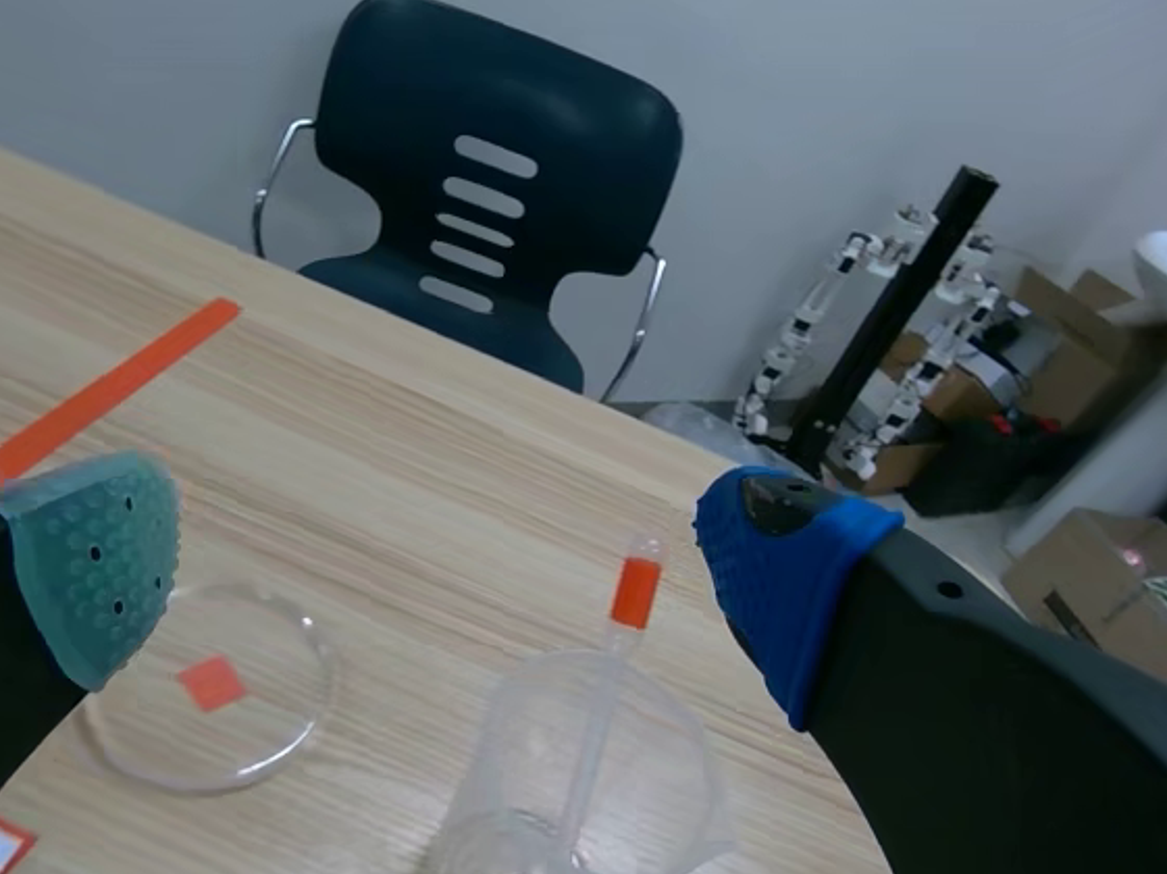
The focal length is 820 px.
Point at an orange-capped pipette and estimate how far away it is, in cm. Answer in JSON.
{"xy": [633, 598], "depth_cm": 25.3}
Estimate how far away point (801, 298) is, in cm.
175.8
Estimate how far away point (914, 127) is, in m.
1.52
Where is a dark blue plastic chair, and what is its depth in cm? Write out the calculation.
Location: (481, 175)
Edges: (316, 111), (660, 258)
Apparent size = √((660 − 316)² + (258 − 111)²) = 374 px
Real size ≈ 46.5 cm
Depth = focal length × real size / apparent size = 820 × 46.5 / 374 = 102.0 cm
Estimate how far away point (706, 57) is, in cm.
136.5
